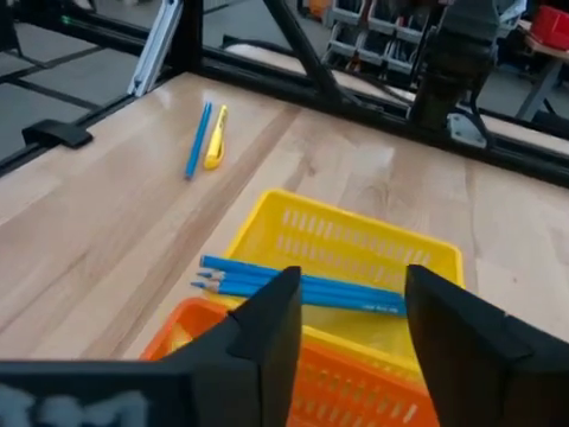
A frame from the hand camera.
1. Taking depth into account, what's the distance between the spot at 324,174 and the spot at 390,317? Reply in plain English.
The spot at 324,174 and the spot at 390,317 sit about 0.185 metres from each other.
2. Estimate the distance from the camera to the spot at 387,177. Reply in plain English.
The camera is separated from the spot at 387,177 by 0.436 metres.
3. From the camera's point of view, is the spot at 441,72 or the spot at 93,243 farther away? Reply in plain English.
Of the spot at 93,243 and the spot at 441,72, the more remote from the camera is the spot at 441,72.
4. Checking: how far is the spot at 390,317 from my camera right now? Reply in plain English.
The range from the camera to the spot at 390,317 is 0.285 metres.
